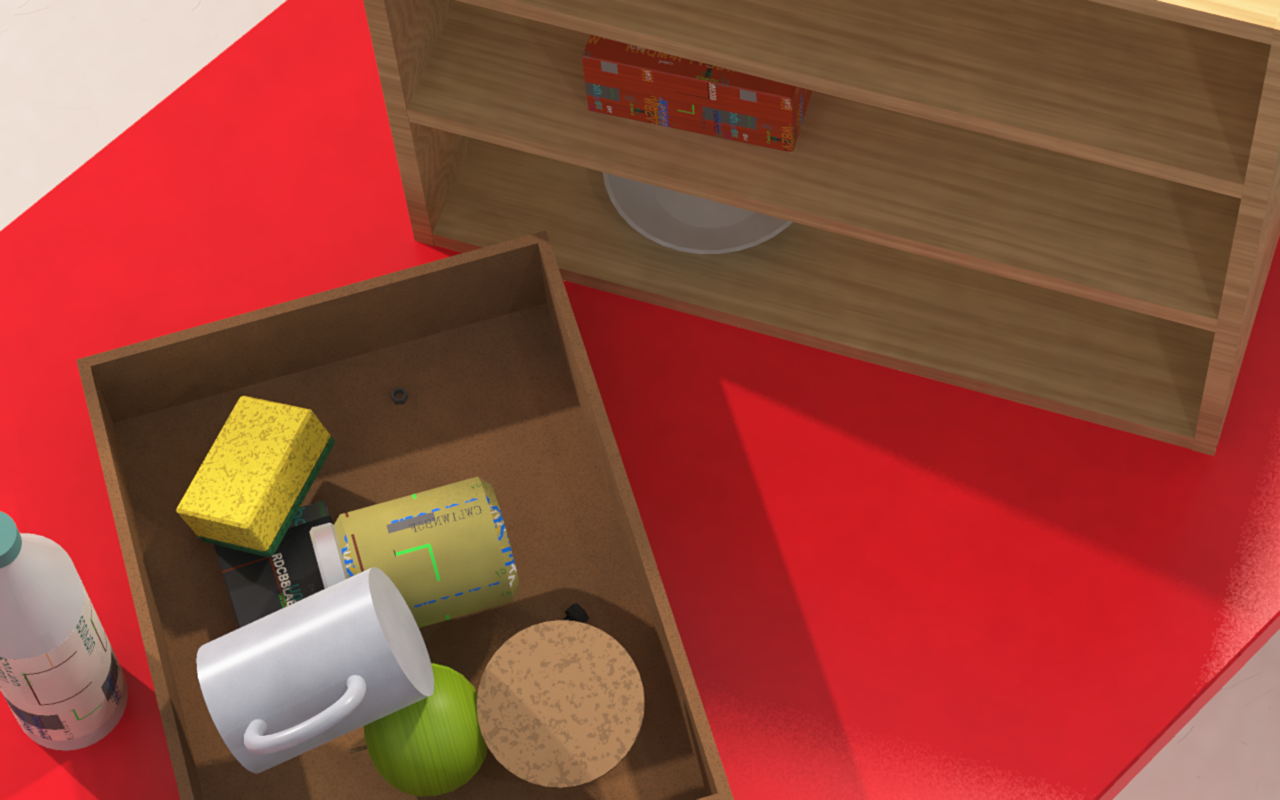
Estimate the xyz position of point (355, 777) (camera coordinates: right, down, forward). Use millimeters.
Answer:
(-169, 224, 1926)

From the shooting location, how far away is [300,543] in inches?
77.75

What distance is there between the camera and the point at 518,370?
6.749 ft

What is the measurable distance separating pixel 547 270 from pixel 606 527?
163 mm

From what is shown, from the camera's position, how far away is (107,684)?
6.291 ft

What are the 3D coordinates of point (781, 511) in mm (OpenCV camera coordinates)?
(87, 69, 2001)

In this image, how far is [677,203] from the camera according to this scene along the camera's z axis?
209.5cm

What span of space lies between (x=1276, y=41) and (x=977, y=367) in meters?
0.440

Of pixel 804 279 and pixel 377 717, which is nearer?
pixel 377 717

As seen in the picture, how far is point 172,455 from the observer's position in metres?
2.040

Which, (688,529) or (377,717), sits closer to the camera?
(377,717)

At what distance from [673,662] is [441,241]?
36.7cm

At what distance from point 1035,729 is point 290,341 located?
520mm

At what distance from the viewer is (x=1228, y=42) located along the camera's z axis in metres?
1.794

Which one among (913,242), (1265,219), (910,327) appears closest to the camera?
(1265,219)

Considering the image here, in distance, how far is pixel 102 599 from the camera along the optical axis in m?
1.996

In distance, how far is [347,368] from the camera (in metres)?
2.065
